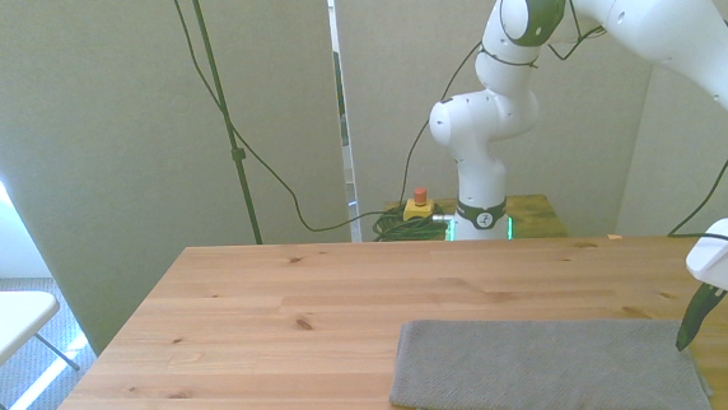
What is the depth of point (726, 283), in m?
0.581
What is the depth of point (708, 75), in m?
0.677
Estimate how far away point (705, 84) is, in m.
0.687
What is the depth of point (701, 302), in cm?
61.1
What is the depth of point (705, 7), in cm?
61.7
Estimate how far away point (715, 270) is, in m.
0.574
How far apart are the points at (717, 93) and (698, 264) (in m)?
0.273
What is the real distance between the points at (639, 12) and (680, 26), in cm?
5.3
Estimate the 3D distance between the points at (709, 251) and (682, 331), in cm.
12.3
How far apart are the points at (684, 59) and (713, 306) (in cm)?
33.2
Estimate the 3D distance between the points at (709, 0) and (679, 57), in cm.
6.9
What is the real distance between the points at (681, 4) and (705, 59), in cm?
9.3
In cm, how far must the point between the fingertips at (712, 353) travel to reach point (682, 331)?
5.1
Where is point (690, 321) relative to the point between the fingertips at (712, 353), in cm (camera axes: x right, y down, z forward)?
-3.9, -4.3, -1.9
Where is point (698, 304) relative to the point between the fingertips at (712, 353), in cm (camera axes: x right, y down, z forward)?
-3.5, -6.4, -2.8
